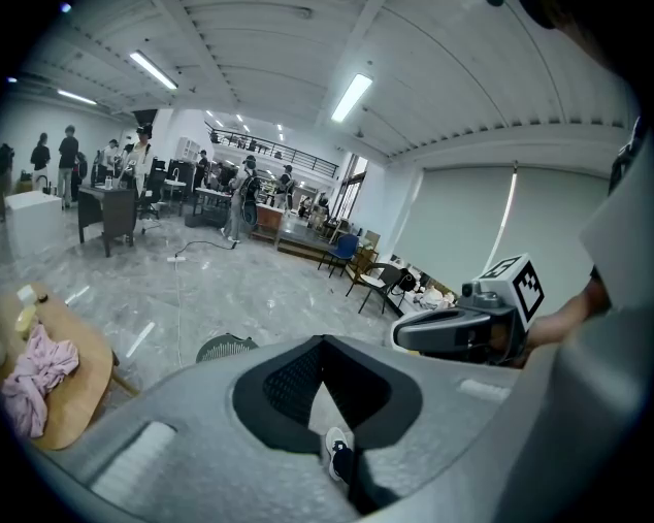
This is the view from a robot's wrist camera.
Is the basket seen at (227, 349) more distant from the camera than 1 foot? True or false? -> true
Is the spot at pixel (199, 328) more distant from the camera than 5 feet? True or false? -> false
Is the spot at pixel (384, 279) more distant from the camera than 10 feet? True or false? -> false
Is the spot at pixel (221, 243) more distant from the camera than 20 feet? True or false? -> false
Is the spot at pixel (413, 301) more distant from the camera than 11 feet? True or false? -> false
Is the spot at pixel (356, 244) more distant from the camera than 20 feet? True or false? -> false
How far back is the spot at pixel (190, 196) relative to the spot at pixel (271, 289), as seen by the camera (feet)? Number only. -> 4.1
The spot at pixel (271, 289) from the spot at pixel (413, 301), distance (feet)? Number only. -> 6.2
